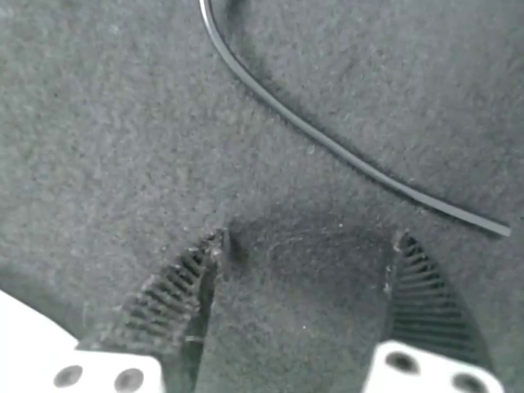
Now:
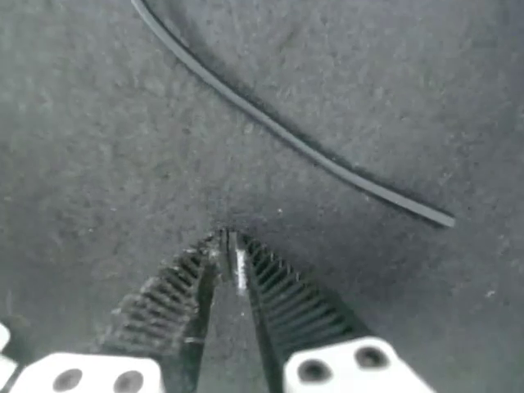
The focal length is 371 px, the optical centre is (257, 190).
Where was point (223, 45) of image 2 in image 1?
[289, 78]
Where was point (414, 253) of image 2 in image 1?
[470, 262]
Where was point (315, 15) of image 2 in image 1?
[371, 48]
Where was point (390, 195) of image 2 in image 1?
[445, 207]
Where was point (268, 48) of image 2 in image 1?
[328, 79]
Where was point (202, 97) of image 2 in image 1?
[269, 124]
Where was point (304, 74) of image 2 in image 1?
[361, 100]
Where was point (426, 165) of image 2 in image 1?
[478, 179]
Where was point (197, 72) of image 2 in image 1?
[267, 102]
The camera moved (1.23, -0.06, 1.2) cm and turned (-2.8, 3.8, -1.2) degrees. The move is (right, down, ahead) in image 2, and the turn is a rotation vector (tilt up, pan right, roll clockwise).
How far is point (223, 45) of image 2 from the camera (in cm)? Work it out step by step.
Match in image 1: (289, 78)
Lens distortion: small
Without the rotation = (289, 78) rotated by (2.8, -3.8, 1.2) degrees = (267, 59)
Shift in x = 267 - 223 = 44 px
Pixels from centre = 267 - 257 = 10 px
Depth = (focal length * move right - pixels from centre * move ahead) / shift = (371 * 1.23 - 10 * 1.2) / 44 = (456.33 - 12) / 44 = 444.33 / 44 = 10.1 cm
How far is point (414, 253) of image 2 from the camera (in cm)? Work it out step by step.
Match in image 1: (470, 262)
Lens distortion: small
Without the rotation = (470, 262) rotated by (2.8, -3.8, 1.2) degrees = (436, 245)
Shift in x = 436 - 414 = 22 px
Pixels from centre = 436 - 257 = 179 px
Depth = (focal length * move right - pixels from centre * move ahead) / shift = (371 * 1.23 - 179 * 1.2) / 22 = (456.33 - 214.8) / 22 = 241.53 / 22 = 11.0 cm
